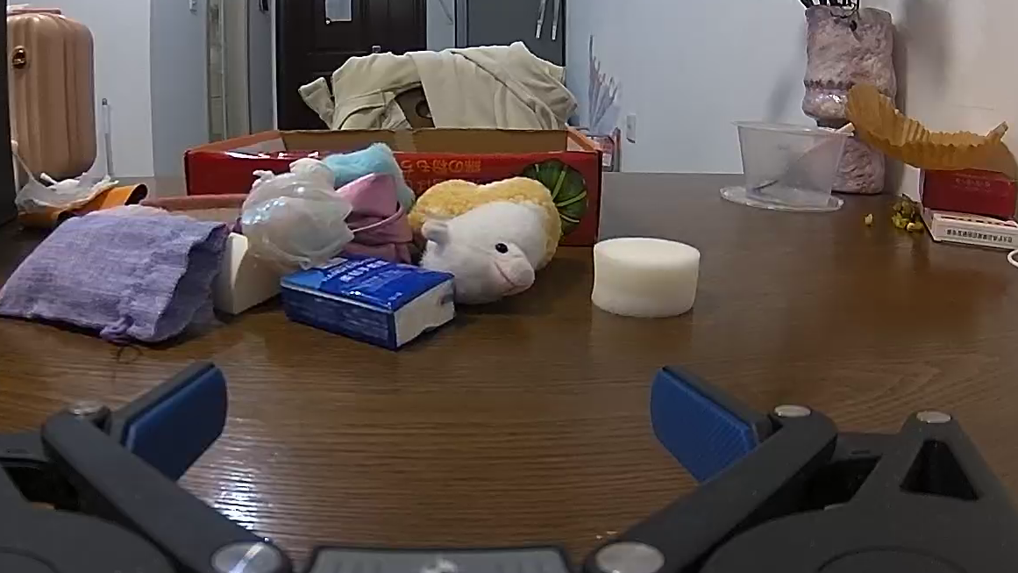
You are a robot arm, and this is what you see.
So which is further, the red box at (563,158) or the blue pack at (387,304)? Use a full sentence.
For the red box at (563,158) versus the blue pack at (387,304), the deeper object is the red box.
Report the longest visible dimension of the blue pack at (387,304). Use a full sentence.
The true length of the blue pack at (387,304), not its pixel size, is 3.5 inches.
